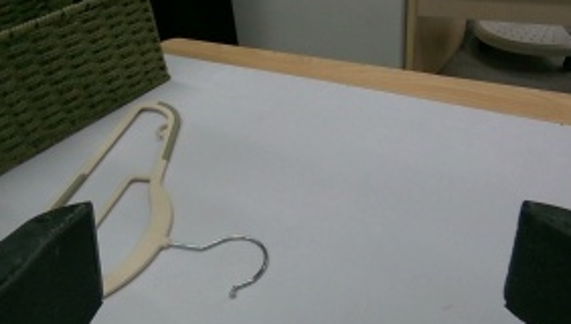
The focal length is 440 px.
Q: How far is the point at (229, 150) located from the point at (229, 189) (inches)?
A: ~2.3 in
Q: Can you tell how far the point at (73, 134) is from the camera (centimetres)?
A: ~47.4 cm
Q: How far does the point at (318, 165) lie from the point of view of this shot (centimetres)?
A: ~37.4 cm
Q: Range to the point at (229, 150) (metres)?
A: ~0.408 m
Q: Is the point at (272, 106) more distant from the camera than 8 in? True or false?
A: true
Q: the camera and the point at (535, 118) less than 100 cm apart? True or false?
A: true
